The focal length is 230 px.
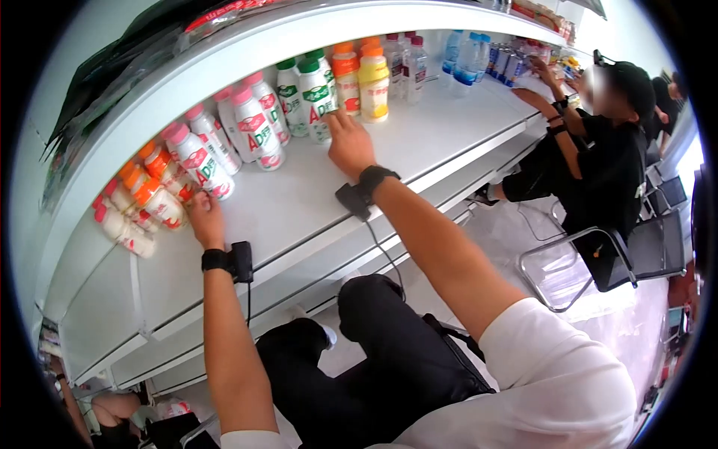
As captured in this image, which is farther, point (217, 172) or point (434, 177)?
point (434, 177)

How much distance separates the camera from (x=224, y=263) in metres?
0.331

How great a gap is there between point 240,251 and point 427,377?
438mm

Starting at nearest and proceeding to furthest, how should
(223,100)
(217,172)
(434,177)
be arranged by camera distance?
(223,100) → (217,172) → (434,177)

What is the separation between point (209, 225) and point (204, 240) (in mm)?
29

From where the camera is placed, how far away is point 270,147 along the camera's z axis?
0.412m

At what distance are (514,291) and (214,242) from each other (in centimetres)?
45.6

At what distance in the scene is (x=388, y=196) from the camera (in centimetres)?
35.8

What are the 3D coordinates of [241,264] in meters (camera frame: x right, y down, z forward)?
(-0.193, 0.071, 0.339)

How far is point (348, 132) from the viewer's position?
392 mm

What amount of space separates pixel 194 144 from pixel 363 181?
31.7 centimetres

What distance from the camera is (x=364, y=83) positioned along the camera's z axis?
1.429ft

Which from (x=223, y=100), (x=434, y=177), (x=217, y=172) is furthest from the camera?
(x=434, y=177)

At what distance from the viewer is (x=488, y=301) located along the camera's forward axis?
20.7cm

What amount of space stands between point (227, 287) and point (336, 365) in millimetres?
941

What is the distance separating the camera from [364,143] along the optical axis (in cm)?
40.3

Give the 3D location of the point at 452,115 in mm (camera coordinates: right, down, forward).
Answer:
(285, -325, 612)

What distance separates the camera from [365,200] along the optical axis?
0.382m

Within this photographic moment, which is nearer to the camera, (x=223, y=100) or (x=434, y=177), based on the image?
(x=223, y=100)

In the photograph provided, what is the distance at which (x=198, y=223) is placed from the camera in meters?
0.360

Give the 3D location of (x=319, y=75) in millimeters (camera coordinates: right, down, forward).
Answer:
(-75, -273, 366)

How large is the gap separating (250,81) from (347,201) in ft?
0.993
